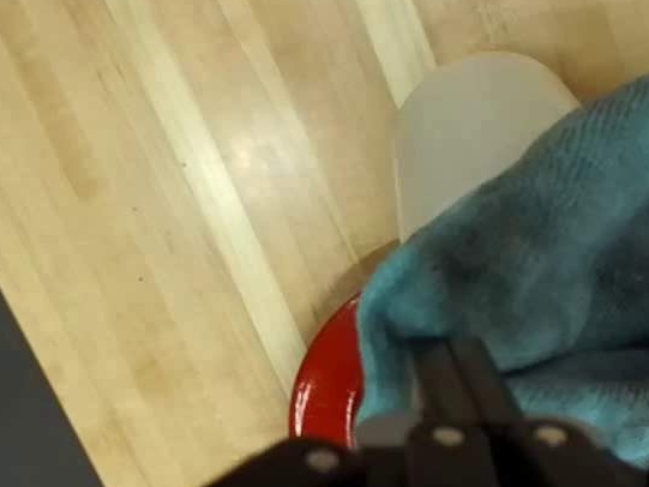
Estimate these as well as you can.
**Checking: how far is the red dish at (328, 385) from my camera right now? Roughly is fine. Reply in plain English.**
Estimated at 0.50 m.

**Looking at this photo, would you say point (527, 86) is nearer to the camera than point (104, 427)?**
Yes.

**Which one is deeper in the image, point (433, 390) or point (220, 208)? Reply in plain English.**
That would be point (220, 208).

